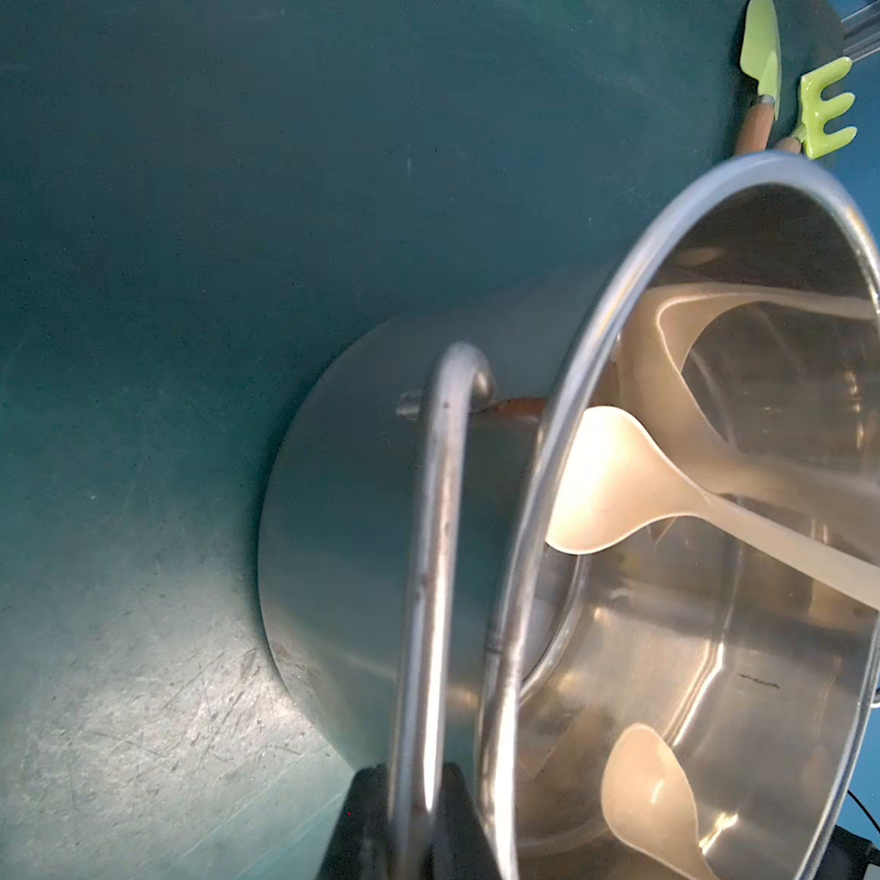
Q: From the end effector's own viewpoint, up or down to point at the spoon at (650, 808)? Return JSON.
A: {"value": "down"}
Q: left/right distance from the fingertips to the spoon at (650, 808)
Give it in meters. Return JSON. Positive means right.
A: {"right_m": 0.116}
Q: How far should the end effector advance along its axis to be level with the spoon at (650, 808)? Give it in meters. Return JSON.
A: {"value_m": 0.089}
